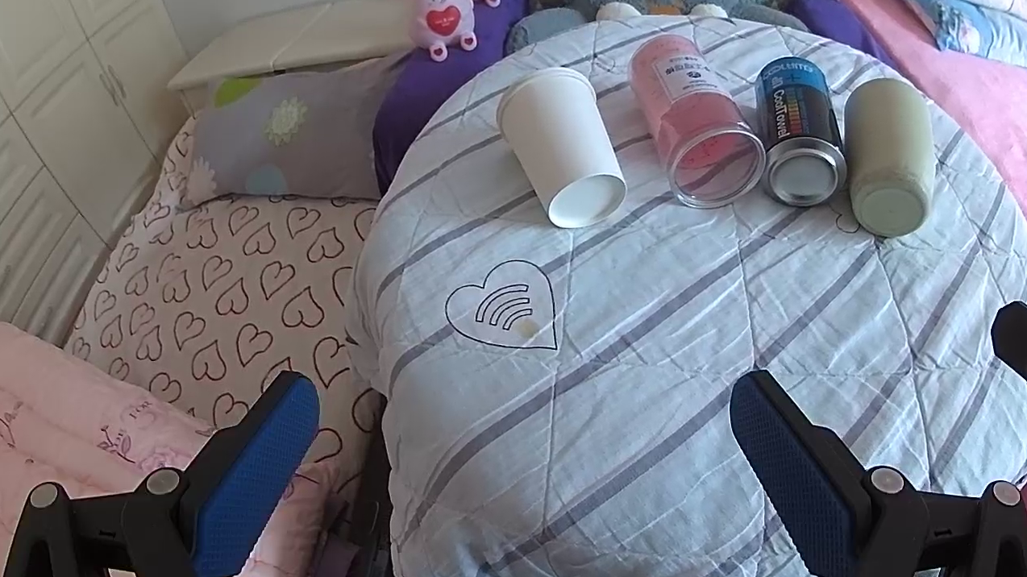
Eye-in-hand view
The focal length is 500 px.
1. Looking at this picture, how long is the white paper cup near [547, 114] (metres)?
0.108 m
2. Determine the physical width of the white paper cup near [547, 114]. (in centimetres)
5.8 cm
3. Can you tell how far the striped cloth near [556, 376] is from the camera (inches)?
9.9 in
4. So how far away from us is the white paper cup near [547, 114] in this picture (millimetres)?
311 mm
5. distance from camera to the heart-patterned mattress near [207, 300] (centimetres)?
87.3 cm
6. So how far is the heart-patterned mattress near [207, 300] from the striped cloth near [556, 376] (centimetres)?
91.2 cm
